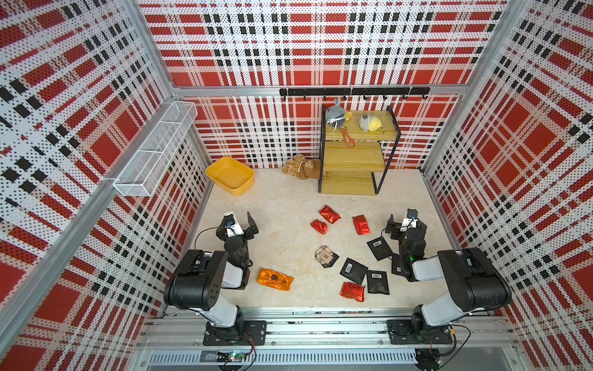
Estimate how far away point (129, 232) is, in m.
0.712
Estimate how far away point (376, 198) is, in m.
1.127
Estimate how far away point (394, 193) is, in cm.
114.8
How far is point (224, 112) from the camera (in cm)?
101.4
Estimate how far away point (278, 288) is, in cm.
84.6
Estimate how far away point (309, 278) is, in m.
0.873
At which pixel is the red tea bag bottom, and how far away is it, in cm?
(355, 291), 80.3 cm
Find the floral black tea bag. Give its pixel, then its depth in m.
(325, 256), 0.919 m
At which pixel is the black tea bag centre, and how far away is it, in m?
(355, 271), 0.885 m
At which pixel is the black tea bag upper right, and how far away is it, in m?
(379, 246), 0.948 m
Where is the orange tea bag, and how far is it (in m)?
(277, 279), 0.853 m
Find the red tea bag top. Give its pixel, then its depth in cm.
(327, 213), 103.2 cm
